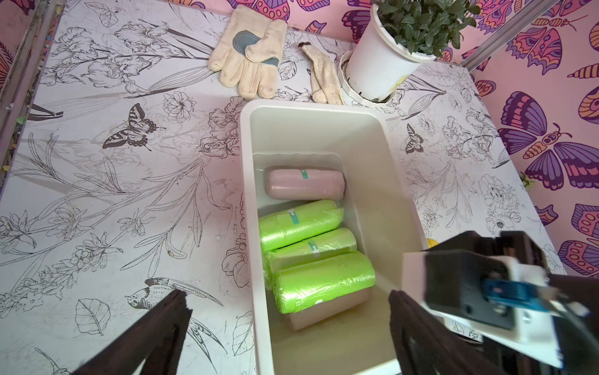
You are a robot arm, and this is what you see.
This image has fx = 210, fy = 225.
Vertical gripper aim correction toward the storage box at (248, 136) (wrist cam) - up
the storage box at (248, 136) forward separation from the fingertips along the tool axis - 17 centimeters
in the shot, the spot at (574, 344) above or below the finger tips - below
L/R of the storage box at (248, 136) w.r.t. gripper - left
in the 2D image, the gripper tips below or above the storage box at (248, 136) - below
